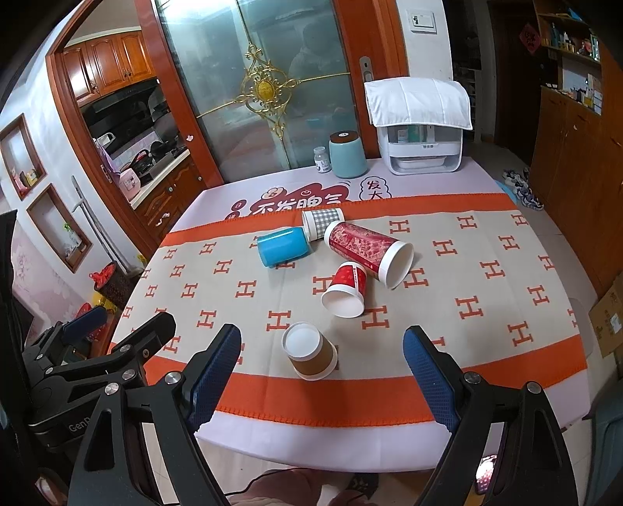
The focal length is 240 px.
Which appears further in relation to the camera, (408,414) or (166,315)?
(408,414)

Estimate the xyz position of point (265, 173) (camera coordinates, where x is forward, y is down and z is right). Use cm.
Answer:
(96.1, -40.9, -24.2)

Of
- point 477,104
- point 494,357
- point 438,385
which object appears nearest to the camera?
point 438,385

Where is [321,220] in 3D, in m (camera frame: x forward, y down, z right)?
(0.526, -0.105, -0.001)

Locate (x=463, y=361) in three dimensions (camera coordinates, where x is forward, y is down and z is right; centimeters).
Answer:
(31.6, 15.1, 22.8)

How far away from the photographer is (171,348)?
1.463ft

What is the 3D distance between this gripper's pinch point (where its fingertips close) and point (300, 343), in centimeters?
20.1

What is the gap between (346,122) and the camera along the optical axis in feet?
2.535

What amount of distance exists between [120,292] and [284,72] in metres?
1.617

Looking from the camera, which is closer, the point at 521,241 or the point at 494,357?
the point at 494,357

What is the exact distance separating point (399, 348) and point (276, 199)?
1.929 feet

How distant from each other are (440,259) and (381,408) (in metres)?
0.316

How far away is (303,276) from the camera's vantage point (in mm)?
506

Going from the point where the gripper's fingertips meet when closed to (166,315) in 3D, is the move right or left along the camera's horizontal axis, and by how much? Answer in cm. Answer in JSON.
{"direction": "left", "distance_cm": 10.6}

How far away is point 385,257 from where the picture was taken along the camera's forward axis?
391 mm

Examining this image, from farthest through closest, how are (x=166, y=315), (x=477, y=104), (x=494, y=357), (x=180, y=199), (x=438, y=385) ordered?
1. (x=477, y=104)
2. (x=180, y=199)
3. (x=494, y=357)
4. (x=166, y=315)
5. (x=438, y=385)

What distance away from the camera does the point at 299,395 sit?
343 millimetres

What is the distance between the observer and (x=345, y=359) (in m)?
0.371

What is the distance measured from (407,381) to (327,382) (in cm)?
12.6

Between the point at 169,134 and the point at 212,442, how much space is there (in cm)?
280.2

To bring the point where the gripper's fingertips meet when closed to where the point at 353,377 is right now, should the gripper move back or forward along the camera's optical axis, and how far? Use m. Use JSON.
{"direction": "forward", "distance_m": 0.217}

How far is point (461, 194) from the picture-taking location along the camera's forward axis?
0.579 m

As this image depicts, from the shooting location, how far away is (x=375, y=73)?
58.9cm

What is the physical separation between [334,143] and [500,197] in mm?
535

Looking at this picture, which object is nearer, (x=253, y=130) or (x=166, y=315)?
(x=166, y=315)

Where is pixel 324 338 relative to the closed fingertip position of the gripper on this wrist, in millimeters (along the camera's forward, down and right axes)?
(203, 65, 2)

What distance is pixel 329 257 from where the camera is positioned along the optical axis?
527 mm
